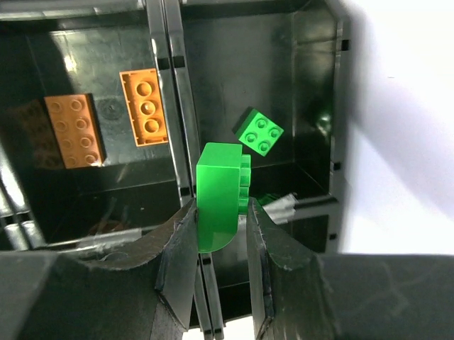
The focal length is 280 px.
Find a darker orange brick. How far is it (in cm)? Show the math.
Pixel: (74, 130)
Endpoints: (67, 95), (85, 166)
Span in the image = √((85 − 67)² + (166 − 95)²) = 73 px
Physical span ≈ 6.3 cm
Distance = focal length × physical span / span in the image = 280 × 6.3 / 73 = 24.2 cm
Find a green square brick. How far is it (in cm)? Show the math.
Pixel: (259, 130)
Endpoints: (240, 119), (274, 144)
Span in the image = √((274 − 240)² + (144 − 119)²) = 42 px
Physical span ≈ 4.1 cm
Distance = focal length × physical span / span in the image = 280 × 4.1 / 42 = 27.3 cm
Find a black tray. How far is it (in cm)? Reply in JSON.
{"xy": [333, 106], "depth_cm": 20.4}
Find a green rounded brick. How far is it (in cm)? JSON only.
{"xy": [220, 205], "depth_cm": 13.6}
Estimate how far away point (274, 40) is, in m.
0.249
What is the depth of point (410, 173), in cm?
17.4
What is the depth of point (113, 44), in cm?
22.7
